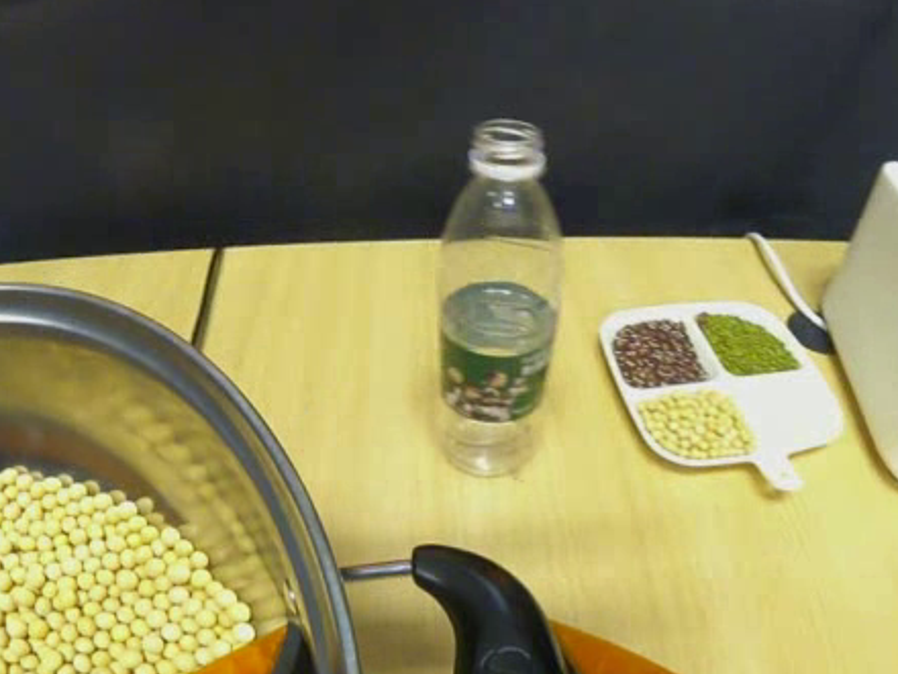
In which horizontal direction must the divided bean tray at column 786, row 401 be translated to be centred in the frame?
left
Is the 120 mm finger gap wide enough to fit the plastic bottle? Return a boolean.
true
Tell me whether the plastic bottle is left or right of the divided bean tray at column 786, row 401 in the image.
left
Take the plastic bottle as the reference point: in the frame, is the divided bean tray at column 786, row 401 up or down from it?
down
